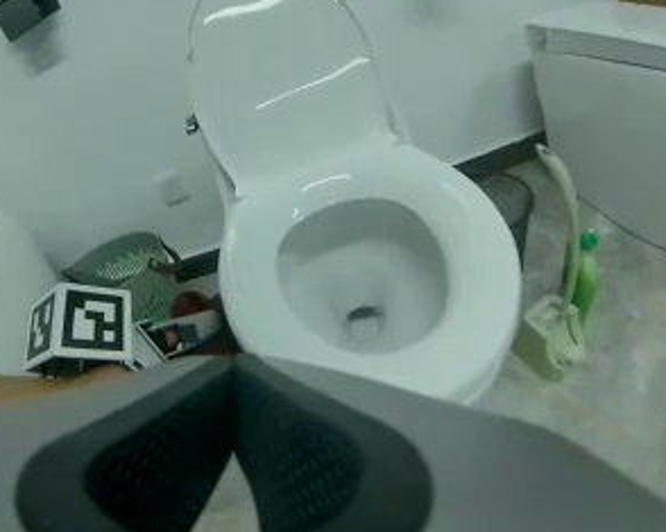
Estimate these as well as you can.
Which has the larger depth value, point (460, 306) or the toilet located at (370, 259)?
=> the toilet located at (370, 259)
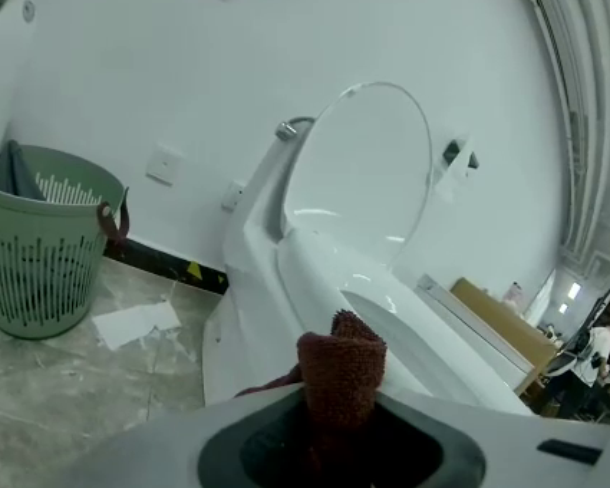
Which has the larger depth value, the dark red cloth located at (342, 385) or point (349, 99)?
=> point (349, 99)
